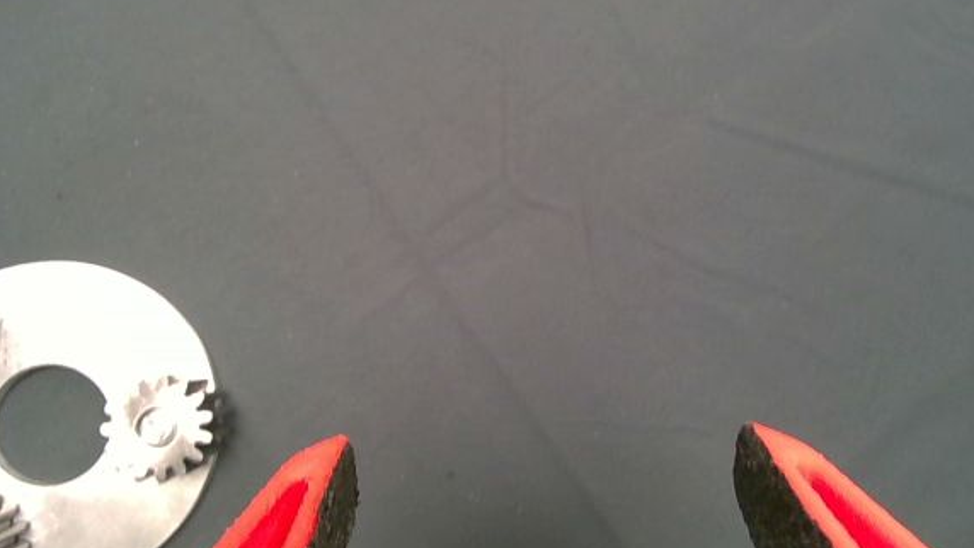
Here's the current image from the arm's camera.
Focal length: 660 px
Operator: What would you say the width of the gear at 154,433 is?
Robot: About 4.1 cm.
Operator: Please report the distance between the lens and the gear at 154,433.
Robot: About 25.3 cm.
